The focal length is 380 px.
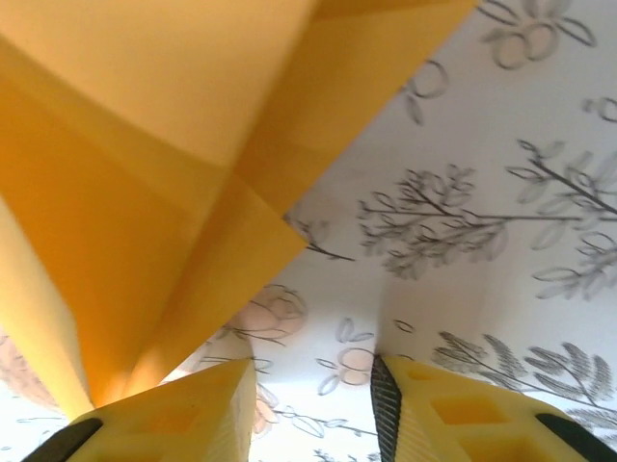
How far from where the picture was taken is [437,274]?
78 mm

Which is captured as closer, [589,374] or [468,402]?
[468,402]

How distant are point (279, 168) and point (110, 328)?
2.25 inches

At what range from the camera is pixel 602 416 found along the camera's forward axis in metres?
0.098

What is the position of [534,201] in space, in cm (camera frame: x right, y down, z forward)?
(4.1, -0.5, 6.9)

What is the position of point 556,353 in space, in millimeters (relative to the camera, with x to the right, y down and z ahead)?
(58, 29, 88)

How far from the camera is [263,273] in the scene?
0.078m

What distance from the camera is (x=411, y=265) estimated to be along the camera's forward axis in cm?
7.7

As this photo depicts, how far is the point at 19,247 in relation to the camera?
77 mm

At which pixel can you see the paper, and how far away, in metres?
[145,172], 0.068 metres

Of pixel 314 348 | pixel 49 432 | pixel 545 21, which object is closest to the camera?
pixel 545 21

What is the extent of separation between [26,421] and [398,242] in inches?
4.72

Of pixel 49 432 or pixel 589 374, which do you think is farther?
pixel 49 432

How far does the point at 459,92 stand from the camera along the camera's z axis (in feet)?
0.197

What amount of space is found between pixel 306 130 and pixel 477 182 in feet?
0.106

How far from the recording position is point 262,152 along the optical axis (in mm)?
65

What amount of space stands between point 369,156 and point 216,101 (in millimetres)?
27

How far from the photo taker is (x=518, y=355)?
3.49 inches
